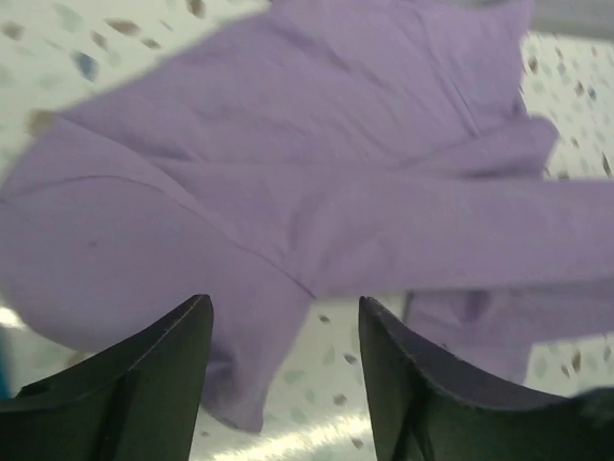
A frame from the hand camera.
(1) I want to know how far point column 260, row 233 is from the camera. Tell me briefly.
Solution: 310 mm.
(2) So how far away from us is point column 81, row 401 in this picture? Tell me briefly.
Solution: Looks like 61 mm.
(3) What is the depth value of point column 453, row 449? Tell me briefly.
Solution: Looks like 57 mm.
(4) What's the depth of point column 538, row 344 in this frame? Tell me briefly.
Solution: Roughly 398 mm.
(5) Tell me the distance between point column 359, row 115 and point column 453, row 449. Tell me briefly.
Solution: Best guess: 348 mm.
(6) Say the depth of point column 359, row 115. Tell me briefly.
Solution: Roughly 377 mm.
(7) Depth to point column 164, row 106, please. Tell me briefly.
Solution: It's about 315 mm away.
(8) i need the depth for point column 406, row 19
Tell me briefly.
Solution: Depth: 421 mm.
